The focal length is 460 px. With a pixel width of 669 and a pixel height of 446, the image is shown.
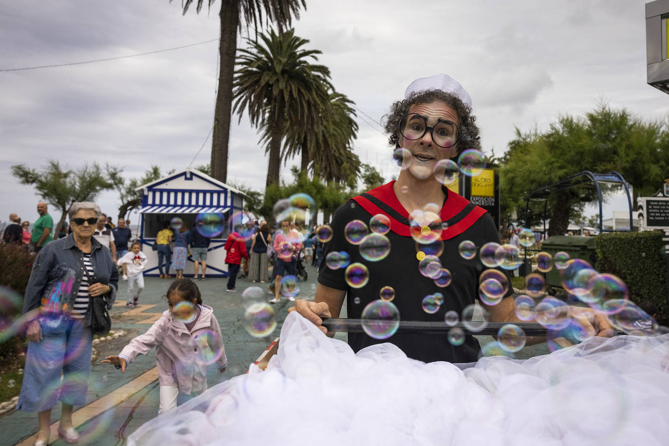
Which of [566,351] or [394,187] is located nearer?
[566,351]

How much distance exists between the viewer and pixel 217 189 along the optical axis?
49.7ft

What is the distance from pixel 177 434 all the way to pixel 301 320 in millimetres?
499

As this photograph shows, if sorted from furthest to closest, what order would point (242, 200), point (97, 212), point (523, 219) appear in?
point (523, 219) > point (242, 200) > point (97, 212)

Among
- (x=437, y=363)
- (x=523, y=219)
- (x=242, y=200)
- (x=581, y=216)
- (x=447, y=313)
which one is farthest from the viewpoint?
(x=581, y=216)

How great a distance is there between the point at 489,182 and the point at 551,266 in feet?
7.45

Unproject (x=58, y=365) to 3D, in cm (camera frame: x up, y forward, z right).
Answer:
(-112, 363, -217)

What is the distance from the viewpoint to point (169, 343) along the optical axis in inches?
143

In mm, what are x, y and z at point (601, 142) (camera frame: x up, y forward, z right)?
(3120, 17969, 10370)

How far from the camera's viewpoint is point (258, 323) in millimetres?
2672

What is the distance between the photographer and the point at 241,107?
22.2m

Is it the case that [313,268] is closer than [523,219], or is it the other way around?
[313,268]

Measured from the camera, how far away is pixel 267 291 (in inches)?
460

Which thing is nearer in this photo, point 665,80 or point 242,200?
point 665,80

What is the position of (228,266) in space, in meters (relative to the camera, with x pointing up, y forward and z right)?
(-1.13, 11.98, -2.74)

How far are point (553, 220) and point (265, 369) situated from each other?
17884 millimetres

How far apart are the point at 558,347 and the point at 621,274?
290 inches

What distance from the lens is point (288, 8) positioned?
58.7 ft

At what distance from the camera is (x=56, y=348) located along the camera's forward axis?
3.62 meters

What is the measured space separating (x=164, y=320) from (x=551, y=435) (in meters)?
3.13

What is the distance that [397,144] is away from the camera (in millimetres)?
2268

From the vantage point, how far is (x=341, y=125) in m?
31.0

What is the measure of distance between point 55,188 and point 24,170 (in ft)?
9.09
